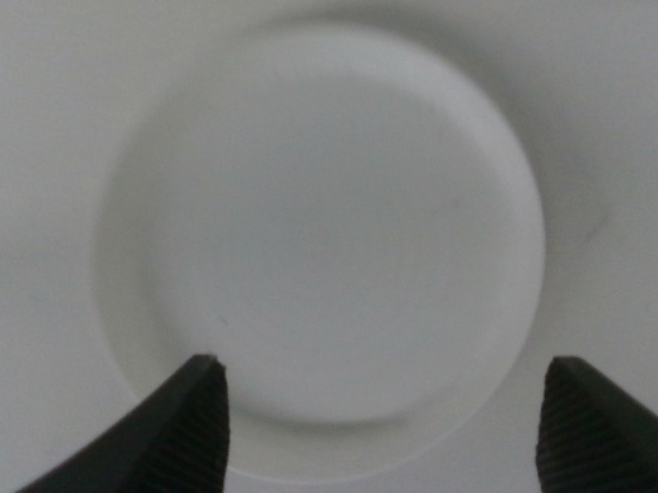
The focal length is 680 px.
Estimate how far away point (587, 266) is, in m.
0.268
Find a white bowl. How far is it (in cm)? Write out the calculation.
Pixel: (319, 244)
Edge pixels: (157, 115), (492, 391)
Span in the image = sqrt((492 - 157)**2 + (391 - 115)**2) = 434 px
Actual span ~ 18.0 cm
Distance = focal length * actual span / span in the image = 680 * 18.0 / 434 = 28.2 cm
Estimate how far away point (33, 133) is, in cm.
31.3
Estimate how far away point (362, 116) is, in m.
0.289
